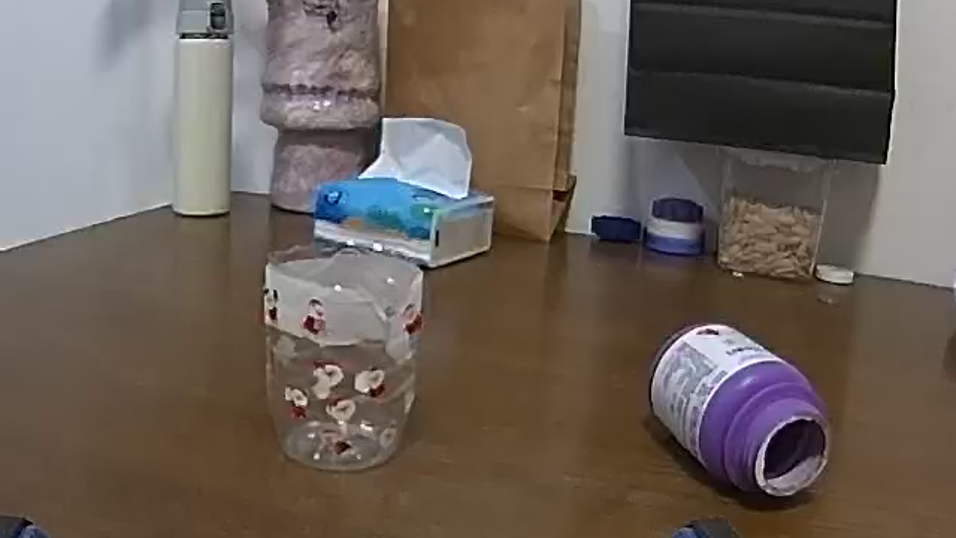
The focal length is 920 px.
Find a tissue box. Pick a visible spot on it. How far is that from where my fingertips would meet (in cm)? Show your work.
Where the fingertips would meet: at (367, 524), depth ≈ 12.9 cm
Tissue box: at (377, 212), depth ≈ 80.0 cm
Ahead = object depth − fingertip depth = 80.0 − 12.9 = 67.1 cm
Right of the fingertips ≈ 1.4 cm
Down from the fingertips ≈ -8.7 cm
Distance = √(ahead² + right² + down²) = √(67.1² + 1.4² + (-8.7)²) = 67.7 cm
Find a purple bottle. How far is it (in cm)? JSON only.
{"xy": [734, 402], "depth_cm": 38.4}
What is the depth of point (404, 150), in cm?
85.3
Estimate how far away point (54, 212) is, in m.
1.297
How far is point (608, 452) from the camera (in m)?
0.444
